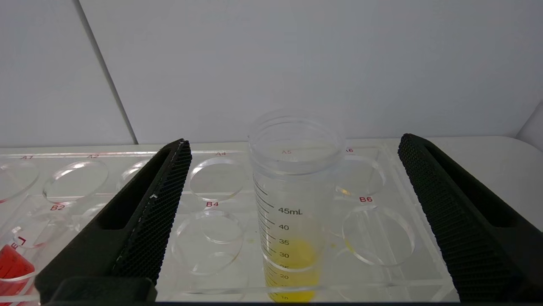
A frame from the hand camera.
How far is it from the spot at x=379, y=140 over to the spot at x=217, y=119?
1. 16.3 cm
2. 7.7 cm

1

Compare the spot at x=379, y=140 with the spot at x=314, y=62: which one is closer to the camera?
1. the spot at x=379, y=140
2. the spot at x=314, y=62

2

From where this photo was taken, how far away is the spot at x=505, y=78?
1. 24.8 cm
2. 17.4 cm

1

Which of the spot at x=133, y=66 and the spot at x=217, y=119 is at the greater distance from the camera?
1. the spot at x=133, y=66
2. the spot at x=217, y=119

2

Estimate the distance from the camera to the spot at x=373, y=202.
1. 103.4 cm
2. 61.6 cm
3. 21.9 cm
4. 36.7 cm

3

Tell me the distance from the viewpoint to the spot at x=419, y=130.
1. 14.2 cm
2. 28.2 cm
3. 56.1 cm

2

